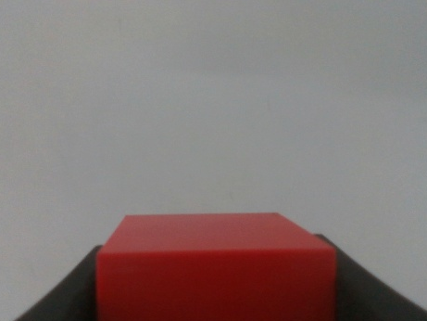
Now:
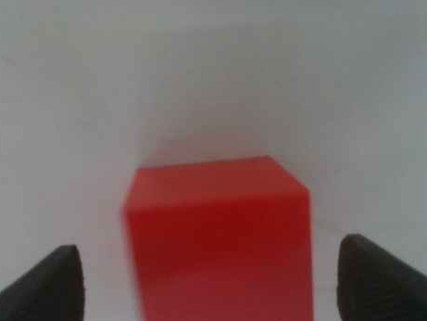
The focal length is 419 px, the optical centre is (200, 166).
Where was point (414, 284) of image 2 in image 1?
on the gripper
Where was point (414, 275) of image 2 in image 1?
on the gripper
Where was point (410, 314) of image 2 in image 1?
on the gripper
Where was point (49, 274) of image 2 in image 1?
on the gripper
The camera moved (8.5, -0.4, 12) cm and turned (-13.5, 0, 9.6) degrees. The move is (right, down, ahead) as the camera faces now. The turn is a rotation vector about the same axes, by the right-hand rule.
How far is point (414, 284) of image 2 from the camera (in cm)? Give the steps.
Same point in image 1: it moves with the camera, so can't triangulate
Estimated depth ≈ 8.8 cm
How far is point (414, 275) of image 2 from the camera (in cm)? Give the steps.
Same point in image 1: it moves with the camera, so can't triangulate
Estimated depth ≈ 9.3 cm
